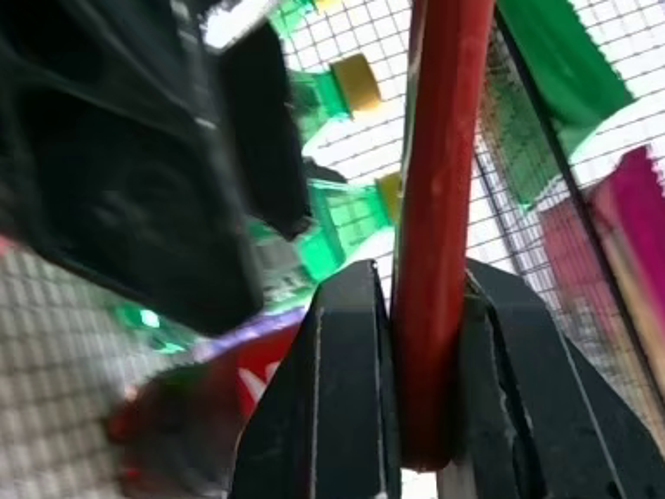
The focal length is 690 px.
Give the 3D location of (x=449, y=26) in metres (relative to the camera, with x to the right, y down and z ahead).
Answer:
(0.012, -0.024, 0.071)

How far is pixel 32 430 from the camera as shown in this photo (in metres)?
0.24

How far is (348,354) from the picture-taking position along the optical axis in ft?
0.24

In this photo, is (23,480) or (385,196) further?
(385,196)

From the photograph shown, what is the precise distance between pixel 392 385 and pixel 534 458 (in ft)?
0.06

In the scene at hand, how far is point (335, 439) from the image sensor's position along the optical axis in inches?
2.52

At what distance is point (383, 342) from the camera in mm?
78

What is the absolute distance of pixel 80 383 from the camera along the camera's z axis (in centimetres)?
28.4

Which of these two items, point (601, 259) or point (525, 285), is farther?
point (601, 259)

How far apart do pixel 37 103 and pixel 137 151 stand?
0.01m

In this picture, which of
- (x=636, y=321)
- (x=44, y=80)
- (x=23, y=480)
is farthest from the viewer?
(x=23, y=480)

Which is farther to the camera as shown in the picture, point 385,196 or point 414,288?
point 385,196

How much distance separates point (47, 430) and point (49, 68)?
0.22 meters

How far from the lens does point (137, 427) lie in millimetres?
283

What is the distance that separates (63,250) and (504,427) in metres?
0.05

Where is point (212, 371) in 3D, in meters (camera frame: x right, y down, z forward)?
(-0.049, 0.050, 0.283)

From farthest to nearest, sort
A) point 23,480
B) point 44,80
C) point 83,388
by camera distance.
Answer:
point 83,388 > point 23,480 > point 44,80

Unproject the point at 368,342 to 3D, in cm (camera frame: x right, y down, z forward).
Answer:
(0.4, 1.0, 7.6)

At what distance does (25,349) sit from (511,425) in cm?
23.1

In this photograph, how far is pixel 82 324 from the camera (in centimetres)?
29.8

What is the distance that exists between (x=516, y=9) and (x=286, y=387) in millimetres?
174

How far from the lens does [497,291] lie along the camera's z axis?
0.08 m

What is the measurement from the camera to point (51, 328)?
0.904 ft
